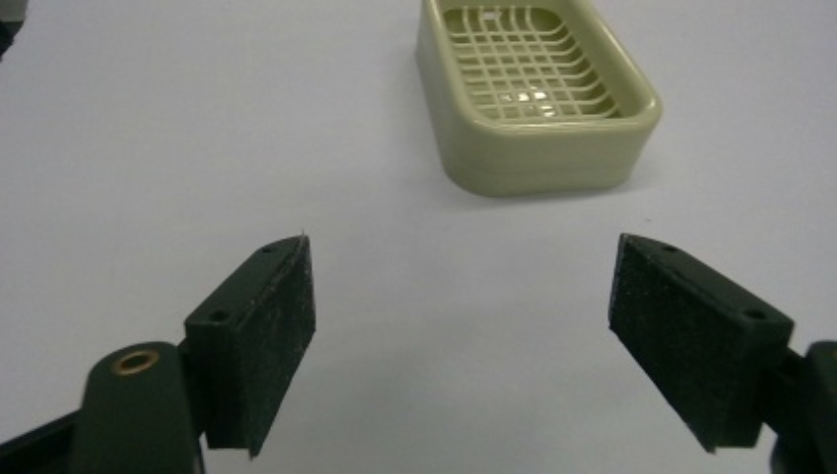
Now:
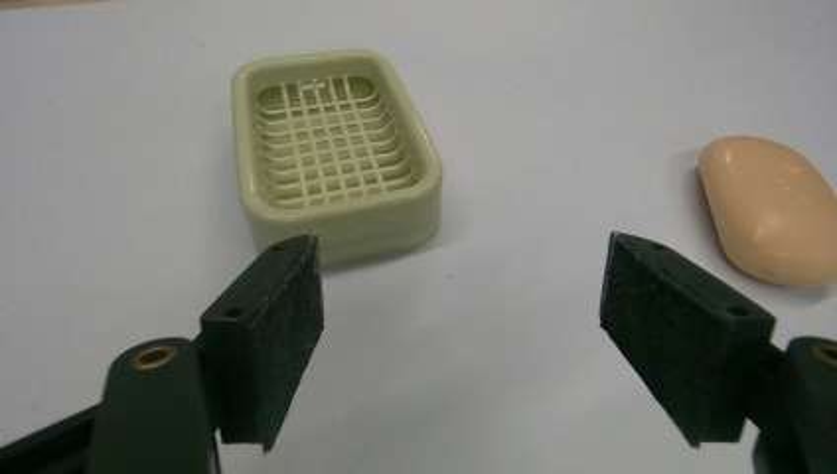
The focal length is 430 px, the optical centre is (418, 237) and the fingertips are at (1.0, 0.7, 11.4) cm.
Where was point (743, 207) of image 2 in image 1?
out of view
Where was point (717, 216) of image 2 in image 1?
out of view
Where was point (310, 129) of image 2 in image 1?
[497, 55]
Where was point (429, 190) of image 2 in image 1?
[649, 122]
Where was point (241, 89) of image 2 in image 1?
[434, 6]
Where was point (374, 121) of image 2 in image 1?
[562, 54]
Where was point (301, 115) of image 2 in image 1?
[484, 41]
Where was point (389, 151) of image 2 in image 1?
[583, 85]
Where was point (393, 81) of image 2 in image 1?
[589, 13]
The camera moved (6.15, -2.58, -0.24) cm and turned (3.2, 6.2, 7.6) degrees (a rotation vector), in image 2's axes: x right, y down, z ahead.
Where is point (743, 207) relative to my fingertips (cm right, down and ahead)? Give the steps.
Match in image 1: out of view, so can't triangulate
Depth by eye ≈ 19.8 cm
Right of the camera = (x − centre x) × depth / focal length = (743 − 418) × 19.8 / 430 = 15.0 cm
Down from the camera = (y − centre y) × depth / focal length = (207 − 237) × 19.8 / 430 = -1.4 cm
Offset = (right, down, depth) − fingertips = (15.0, -1.4, 19.8) − (1.0, 0.7, 11.4) = (14.0, -2.1, 8.4) cm
If I closed now, would that point be between the fingertips? no
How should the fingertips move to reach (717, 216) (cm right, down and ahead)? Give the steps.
Match in image 1: out of view, so can't triangulate
Depth by eye ≈ 20.5 cm
Right of the camera = (x − centre x) × depth / focal length = (717 − 418) × 20.5 / 430 = 14.3 cm
Down from the camera = (y − centre y) × depth / focal length = (216 − 237) × 20.5 / 430 = -1.0 cm
Offset = (right, down, depth) − fingertips = (14.3, -1.0, 20.5) − (1.0, 0.7, 11.4) = (13.3, -1.7, 9.1) cm
If I closed now, would that point be between the fingertips? no
